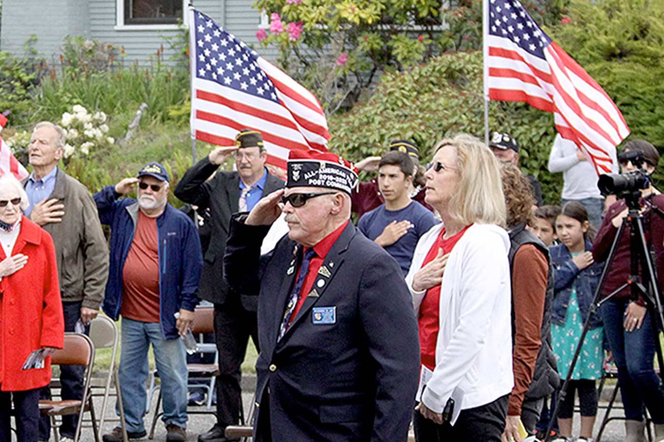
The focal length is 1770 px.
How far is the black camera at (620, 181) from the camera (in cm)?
1152.7
